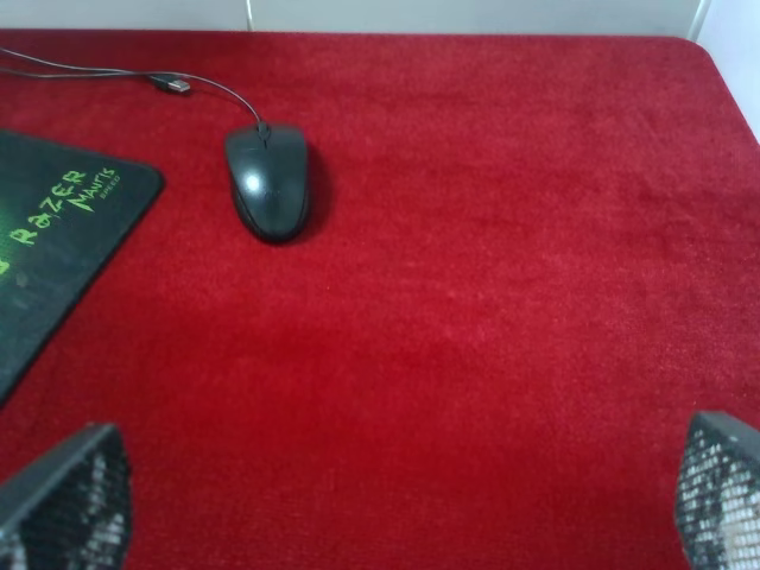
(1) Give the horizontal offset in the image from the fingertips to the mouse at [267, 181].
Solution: Left by 2.6in
